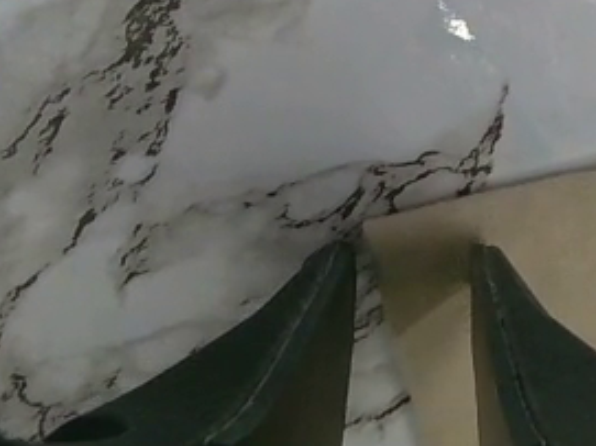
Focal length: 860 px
Relative to the camera, the spot at pixel x=1, y=376 sits at a depth of 6.5 inches.
In camera coordinates, the spot at pixel x=506, y=75 has a depth of 5.3 inches.
The depth of the spot at pixel x=218, y=1 is 5.1 inches.
Depth-wise, of the spot at pixel x=434, y=319 and the spot at pixel x=108, y=45, the nearer is the spot at pixel x=108, y=45.
Measured from the camera, the spot at pixel x=111, y=238 is 5.9 inches away.
Along the camera's viewing axis, the spot at pixel x=379, y=27 is 5.2 inches out.
The distance of the spot at pixel x=506, y=75 from the spot at pixel x=111, y=238 is about 2.8 inches.
The straight-line distance between the spot at pixel x=218, y=1 and the spot at pixel x=108, y=45 is 0.7 inches.
